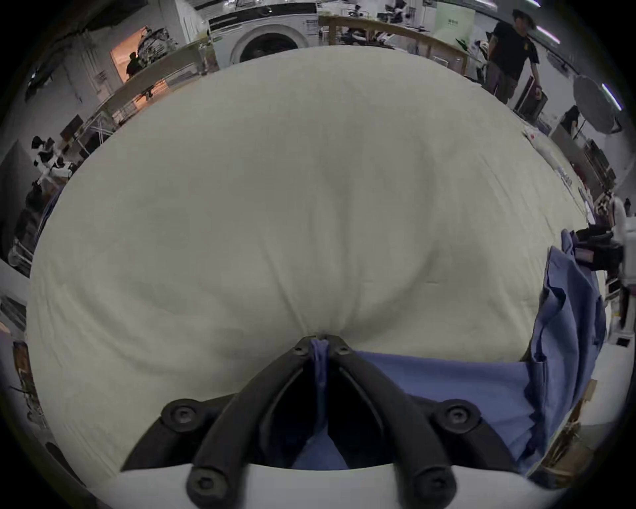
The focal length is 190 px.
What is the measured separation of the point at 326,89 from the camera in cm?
19.6

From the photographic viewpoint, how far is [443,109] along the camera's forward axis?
19.2cm
